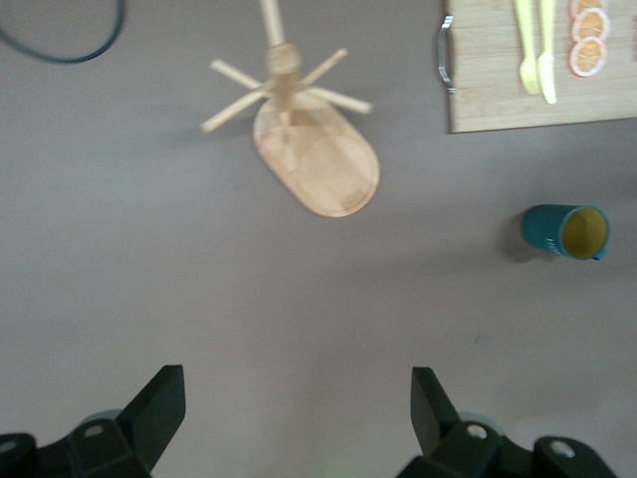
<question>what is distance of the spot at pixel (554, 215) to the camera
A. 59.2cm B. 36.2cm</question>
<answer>A</answer>
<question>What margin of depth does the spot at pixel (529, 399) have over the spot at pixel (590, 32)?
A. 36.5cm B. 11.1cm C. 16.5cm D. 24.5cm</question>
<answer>B</answer>
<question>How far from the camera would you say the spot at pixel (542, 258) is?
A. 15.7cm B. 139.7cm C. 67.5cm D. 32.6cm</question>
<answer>C</answer>
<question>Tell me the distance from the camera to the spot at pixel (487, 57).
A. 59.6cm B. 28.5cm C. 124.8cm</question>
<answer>A</answer>
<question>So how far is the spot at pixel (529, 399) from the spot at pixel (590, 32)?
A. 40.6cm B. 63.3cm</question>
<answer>B</answer>
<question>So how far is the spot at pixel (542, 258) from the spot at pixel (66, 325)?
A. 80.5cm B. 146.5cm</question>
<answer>A</answer>
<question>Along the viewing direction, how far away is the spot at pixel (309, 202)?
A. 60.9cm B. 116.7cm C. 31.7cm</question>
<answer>A</answer>
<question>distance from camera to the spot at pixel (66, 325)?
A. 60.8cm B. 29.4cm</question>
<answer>A</answer>
